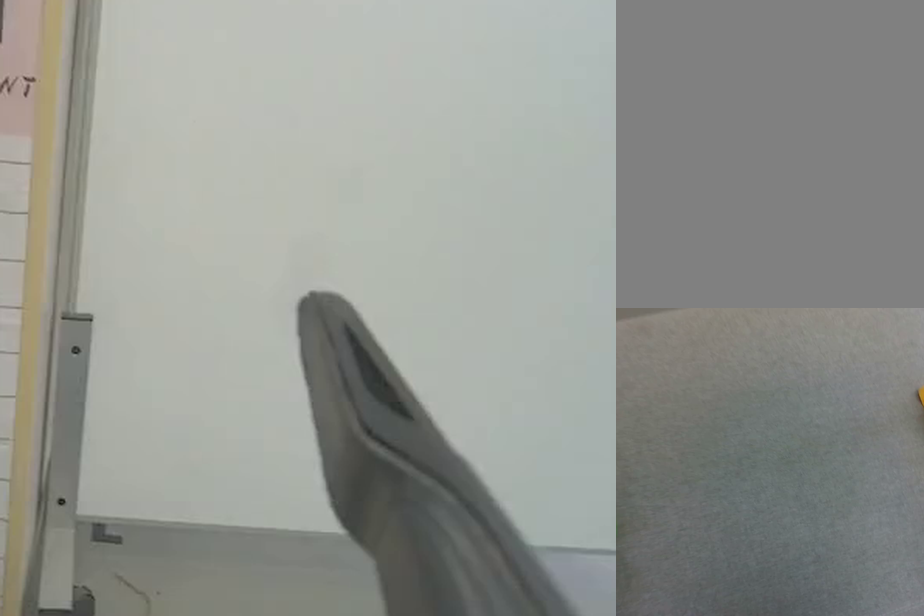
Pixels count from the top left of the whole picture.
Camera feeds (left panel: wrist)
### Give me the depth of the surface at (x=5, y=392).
The depth is 29.8 in.

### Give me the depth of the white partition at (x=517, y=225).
The depth is 40.4 in.

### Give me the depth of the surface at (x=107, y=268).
The depth is 36.5 in.

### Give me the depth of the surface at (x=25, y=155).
The depth is 27.5 in.

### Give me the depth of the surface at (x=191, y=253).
The depth is 37.2 in.

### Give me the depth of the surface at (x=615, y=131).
The depth is 39.9 in.

